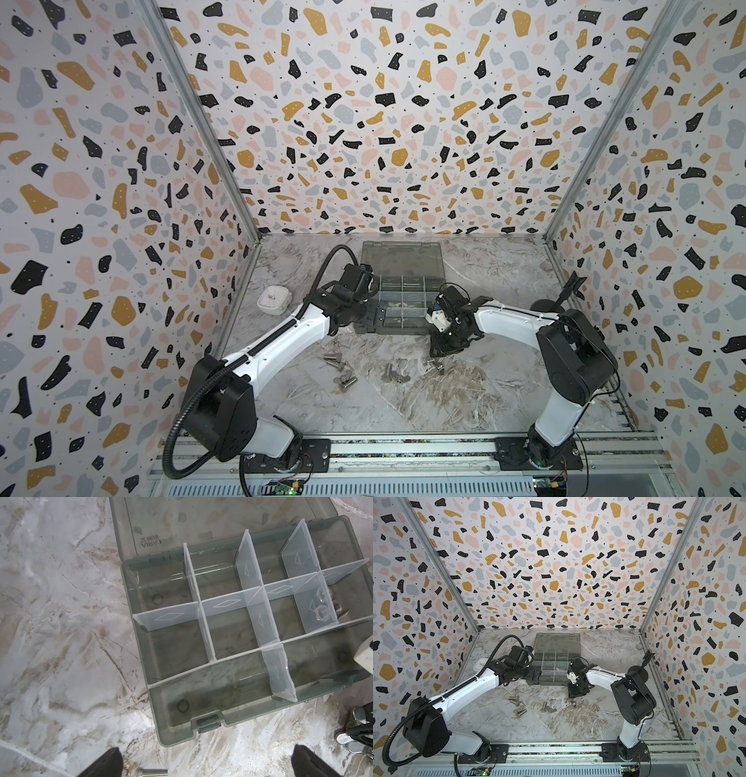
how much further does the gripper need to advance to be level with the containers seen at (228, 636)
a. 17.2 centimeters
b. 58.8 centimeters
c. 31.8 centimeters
a. 17.2 centimeters
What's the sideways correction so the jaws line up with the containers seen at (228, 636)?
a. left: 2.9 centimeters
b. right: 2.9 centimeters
b. right: 2.9 centimeters
